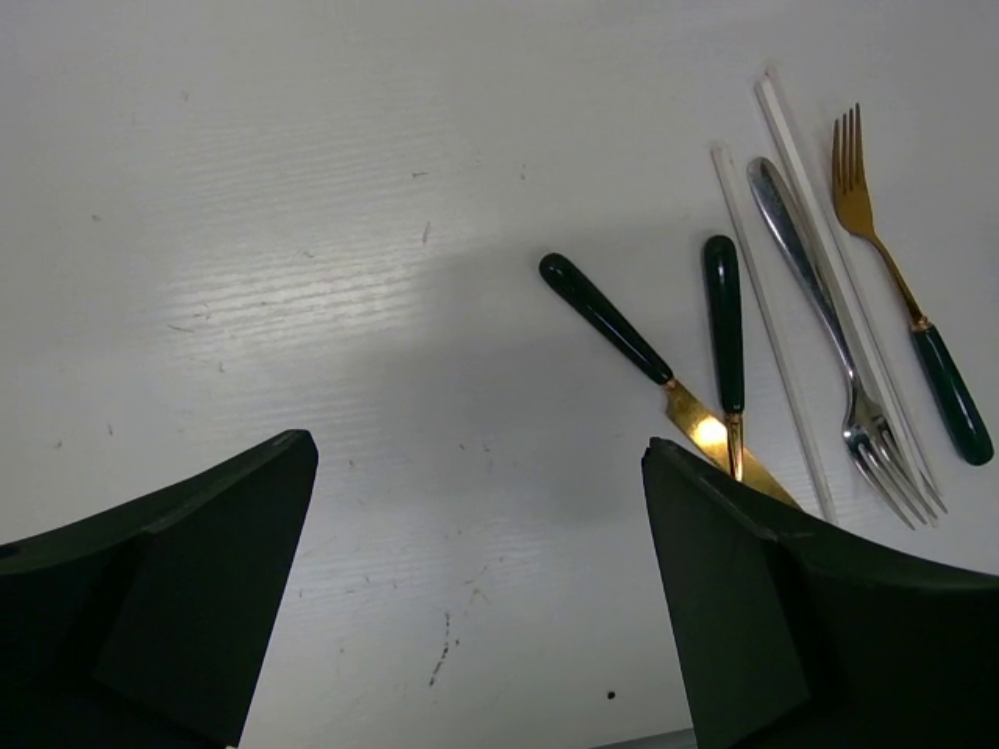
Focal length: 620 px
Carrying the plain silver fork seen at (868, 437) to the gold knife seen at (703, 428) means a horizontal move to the left in the frame.
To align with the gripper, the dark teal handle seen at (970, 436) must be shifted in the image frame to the left.
